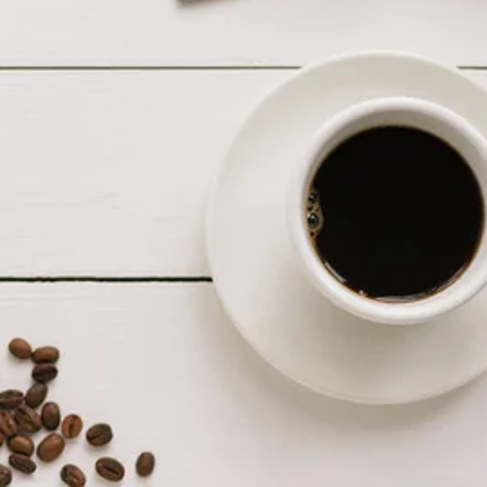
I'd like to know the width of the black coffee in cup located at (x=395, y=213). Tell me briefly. It's about 7.2 centimetres across.
